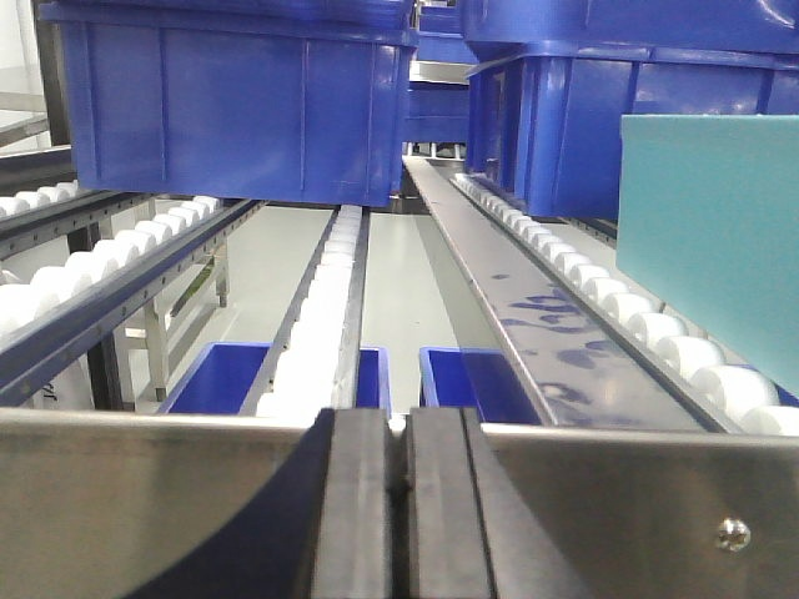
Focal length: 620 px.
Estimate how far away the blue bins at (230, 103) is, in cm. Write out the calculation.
True size ~ 31.8 cm
Endpoints: (68, 103), (406, 103)
Size in the image = 406 - 68 = 338 px
Distance from the camera = focal length * true size / size in the image = 620 * 31.8 / 338 = 58.3 cm
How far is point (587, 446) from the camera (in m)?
0.148
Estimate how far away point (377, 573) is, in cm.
7.2
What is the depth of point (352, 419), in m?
0.102
